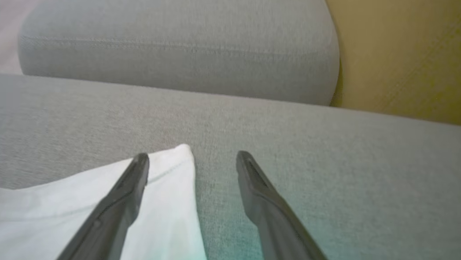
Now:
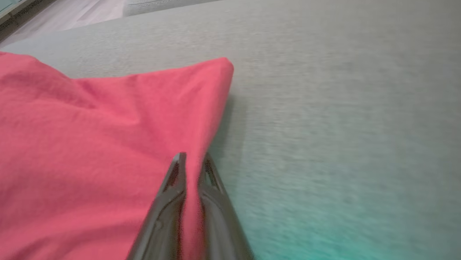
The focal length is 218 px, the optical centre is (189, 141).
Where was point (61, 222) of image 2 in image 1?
out of view
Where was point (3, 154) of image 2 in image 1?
out of view
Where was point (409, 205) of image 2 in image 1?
out of view
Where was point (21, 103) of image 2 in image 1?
out of view
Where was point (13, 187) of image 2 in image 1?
out of view
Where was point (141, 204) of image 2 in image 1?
out of view
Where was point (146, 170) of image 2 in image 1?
out of view
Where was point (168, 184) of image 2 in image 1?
on the gripper
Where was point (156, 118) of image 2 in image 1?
out of view
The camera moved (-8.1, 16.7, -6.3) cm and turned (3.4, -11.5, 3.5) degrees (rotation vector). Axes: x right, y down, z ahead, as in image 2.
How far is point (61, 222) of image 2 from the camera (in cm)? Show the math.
Same point in image 1: out of view, so can't triangulate
Depth by eye: about 9.9 cm
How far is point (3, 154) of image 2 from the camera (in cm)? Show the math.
Same point in image 1: out of view, so can't triangulate
Depth by eye: about 11.2 cm
